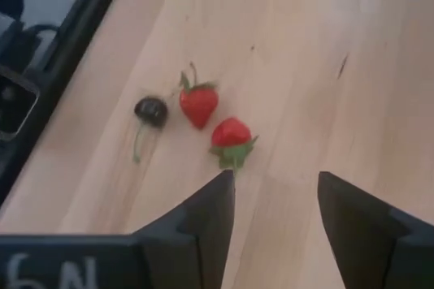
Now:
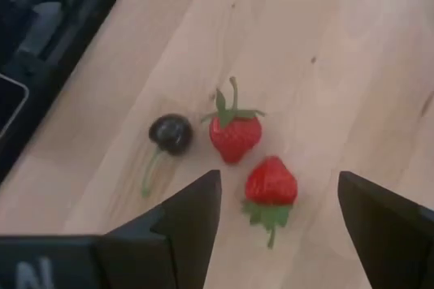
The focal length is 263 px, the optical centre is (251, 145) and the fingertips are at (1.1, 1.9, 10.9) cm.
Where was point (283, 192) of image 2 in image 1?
[239, 135]
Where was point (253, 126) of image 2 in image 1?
[211, 93]
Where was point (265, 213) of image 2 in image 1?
[226, 151]
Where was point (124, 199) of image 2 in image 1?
[119, 169]
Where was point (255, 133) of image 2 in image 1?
[214, 99]
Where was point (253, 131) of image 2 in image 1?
[211, 95]
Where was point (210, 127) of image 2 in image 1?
[180, 99]
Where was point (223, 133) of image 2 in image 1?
[190, 102]
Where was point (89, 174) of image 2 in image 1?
[90, 153]
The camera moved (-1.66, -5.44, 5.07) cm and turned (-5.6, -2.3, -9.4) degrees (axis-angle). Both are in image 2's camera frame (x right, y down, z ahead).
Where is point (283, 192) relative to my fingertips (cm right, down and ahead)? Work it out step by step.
Match in image 1: (239, 135)
Lens distortion: small
Corrected for the turn = (239, 135) rotated by (5.6, 2.3, 9.4) degrees = (253, 108)
Shift in y = 108 - 192 = -84 px
Pixels from centre = 108 - 145 = -37 px
Depth = (focal length · move down - pixels from centre · move ahead) / shift = (263 · (-5.44) - (-37) · 5.07) / (-84) = (-1430.72 - (-187.59)) / (-84) = -1243.13 / (-84) = 14.8 cm
Right of the camera = (x - centre x) · depth / focal length = (283 - 251) · 14.8 / 263 = 1.8 cm
Down from the camera = (y - centre y) · depth / focal length = (192 - 145) · 14.8 / 263 = 2.6 cm
Offset = (right, down, depth) - fingertips = (1.8, 2.6, 14.8) - (1.1, 1.9, 10.9) = (0.7, 0.7, 3.9) cm
Would closing now pinch that exact spot? no
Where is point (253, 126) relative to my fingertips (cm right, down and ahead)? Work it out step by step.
Match in image 1: (211, 93)
Lens distortion: small
Corrected for the turn = (211, 93) rotated by (5.6, 2.3, 9.4) degrees = (232, 61)
Shift in y = 61 - 126 = -65 px
Pixels from centre = 61 - 145 = -84 px
Depth = (focal length · move down - pixels from centre · move ahead) / shift = (263 · (-5.44) - (-84) · 5.07) / (-65) = (-1430.72 - (-425.88)) / (-65) = -1004.84 / (-65) = 15.5 cm
Right of the camera = (x - centre x) · depth / focal length = (253 - 251) · 15.5 / 263 = 0.1 cm
Down from the camera = (y - centre y) · depth / focal length = (126 - 145) · 15.5 / 263 = -1.1 cm
Offset = (right, down, depth) - fingertips = (0.1, -1.1, 15.5) - (1.1, 1.9, 10.9) = (-1.0, -3.0, 4.6) cm
Would closing now pinch that exact spot? no
